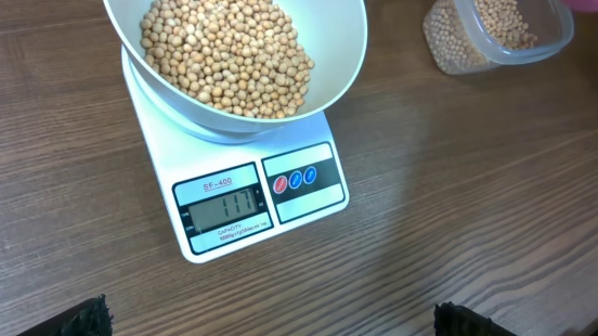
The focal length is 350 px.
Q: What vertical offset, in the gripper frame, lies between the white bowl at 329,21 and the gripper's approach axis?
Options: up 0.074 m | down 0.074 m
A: up 0.074 m
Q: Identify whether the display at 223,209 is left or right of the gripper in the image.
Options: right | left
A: left
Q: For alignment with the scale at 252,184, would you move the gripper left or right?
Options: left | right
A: left
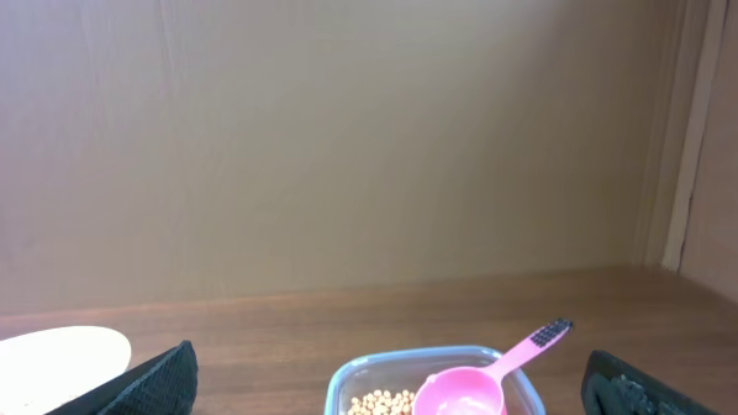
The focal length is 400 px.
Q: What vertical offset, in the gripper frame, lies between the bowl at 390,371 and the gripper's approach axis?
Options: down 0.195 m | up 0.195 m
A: down 0.195 m
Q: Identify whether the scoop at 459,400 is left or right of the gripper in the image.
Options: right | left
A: right
